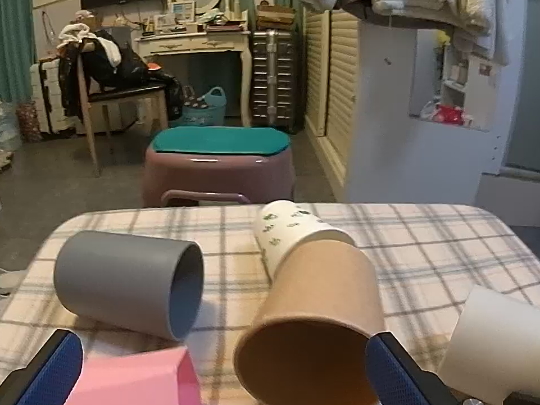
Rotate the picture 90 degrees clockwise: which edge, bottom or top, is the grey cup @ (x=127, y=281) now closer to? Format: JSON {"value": "top"}
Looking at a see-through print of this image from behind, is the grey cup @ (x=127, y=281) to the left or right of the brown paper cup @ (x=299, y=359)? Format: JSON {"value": "right"}
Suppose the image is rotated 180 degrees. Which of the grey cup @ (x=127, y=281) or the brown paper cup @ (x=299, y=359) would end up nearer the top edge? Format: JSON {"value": "the brown paper cup"}
